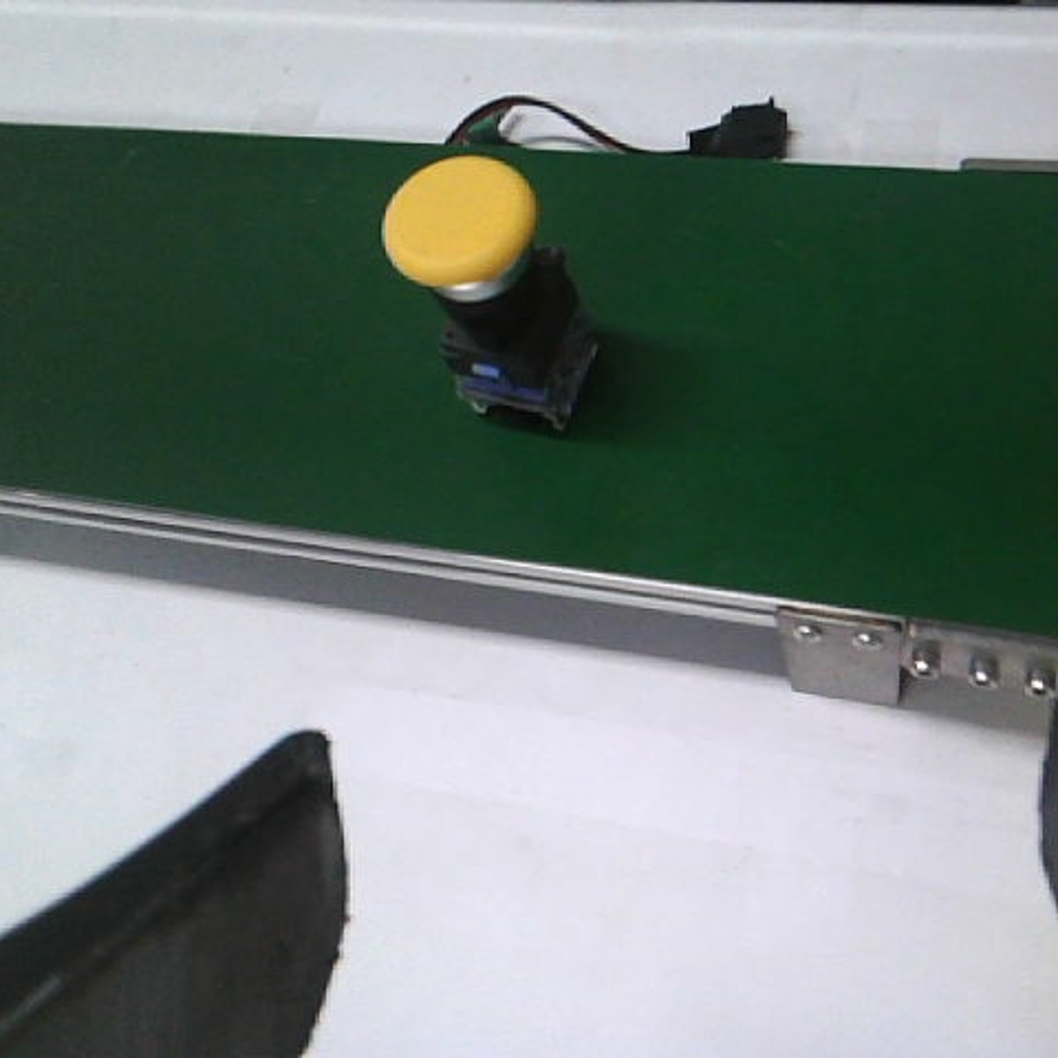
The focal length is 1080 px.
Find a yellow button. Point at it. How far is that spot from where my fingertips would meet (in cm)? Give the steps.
Where the fingertips would meet: at (706, 801), depth ~ 11.7 cm
Yellow button: at (457, 225), depth ~ 25.7 cm
Forward = object depth - fingertip depth = 25.7 - 11.7 = 14.0 cm
Right of the fingertips ~ -5.5 cm
Down from the fingertips ~ -9.8 cm
Distance = sqrt(forward**2 + right**2 + down**2) = sqrt(14.0**2 + (-5.5)**2 + (-9.8)**2) = 18.0 cm
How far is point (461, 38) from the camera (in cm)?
50.6
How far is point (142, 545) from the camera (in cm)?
40.9
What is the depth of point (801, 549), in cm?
28.9
